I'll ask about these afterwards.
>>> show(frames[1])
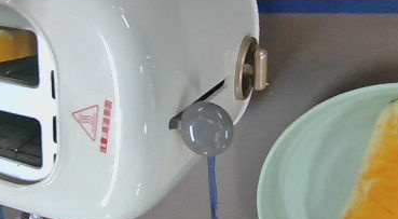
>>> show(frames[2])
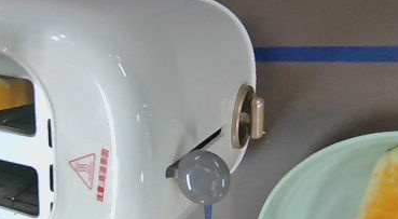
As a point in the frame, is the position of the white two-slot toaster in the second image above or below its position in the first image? below
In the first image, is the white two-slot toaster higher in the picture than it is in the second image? yes
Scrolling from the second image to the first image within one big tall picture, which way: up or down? down
